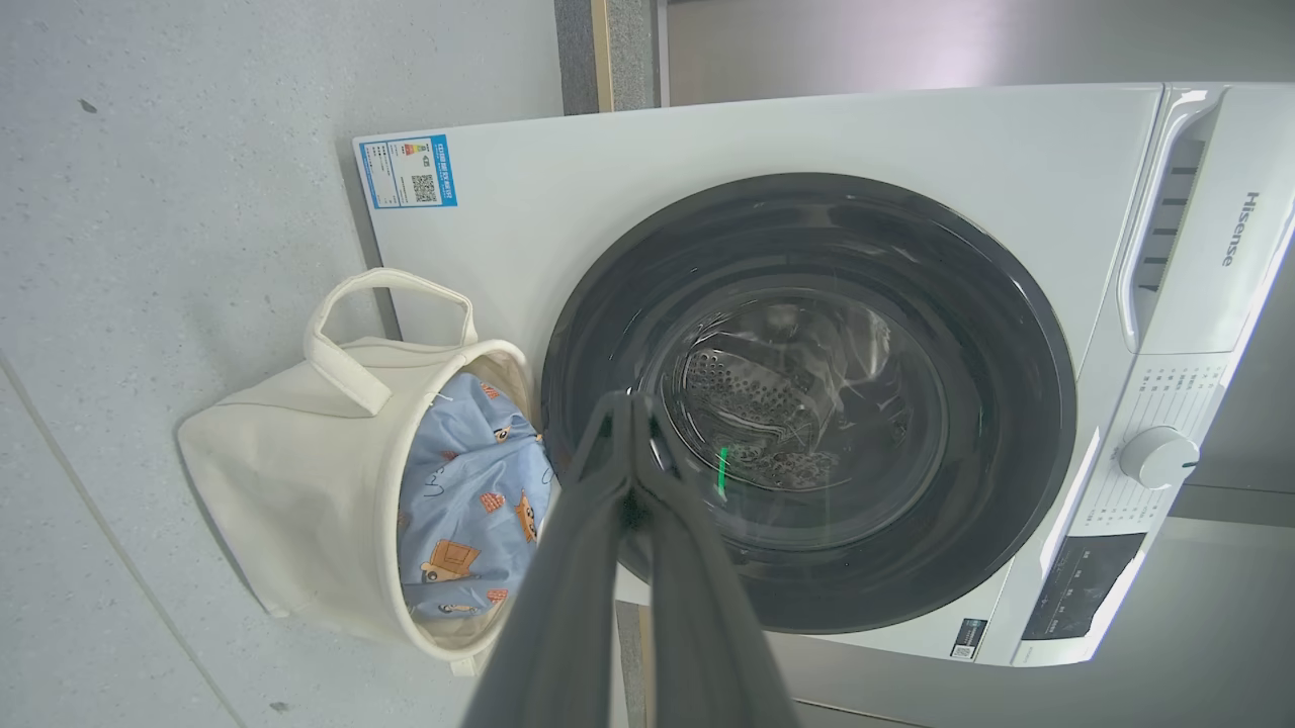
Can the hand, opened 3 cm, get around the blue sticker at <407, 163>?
No
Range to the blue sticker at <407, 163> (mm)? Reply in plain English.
From the viewpoint of this photo, the blue sticker at <407, 163> is 488 mm away.
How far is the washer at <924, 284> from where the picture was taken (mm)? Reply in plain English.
The range from the camera to the washer at <924, 284> is 401 mm.
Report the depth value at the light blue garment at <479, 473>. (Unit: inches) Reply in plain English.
The light blue garment at <479, 473> has a depth from the camera of 18.1 in.
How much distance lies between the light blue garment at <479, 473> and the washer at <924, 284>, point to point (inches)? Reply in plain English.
Straight-line distance, the light blue garment at <479, 473> to the washer at <924, 284>: 16.6 in.
